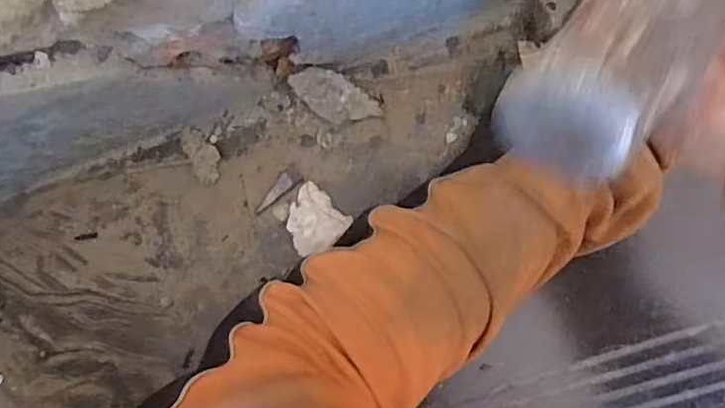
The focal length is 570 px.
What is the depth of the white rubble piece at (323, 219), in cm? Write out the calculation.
Endpoints: (290, 201), (334, 244)
True size ≈ 4.1 cm
Size in pixels = sqrt((334 - 290)^2 + (244 - 201)^2) = 62 px
Depth = focal length * true size / size in pixels = 570 * 4.1 / 62 = 37.7 cm
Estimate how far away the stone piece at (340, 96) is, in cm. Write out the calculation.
Endpoints: (296, 72), (364, 120)
True size ≈ 5.4 cm
Size in pixels = sqrt((364 - 296)^2 + (120 - 72)^2) = 83 px
Depth = focal length * true size / size in pixels = 570 * 5.4 / 83 = 37.1 cm
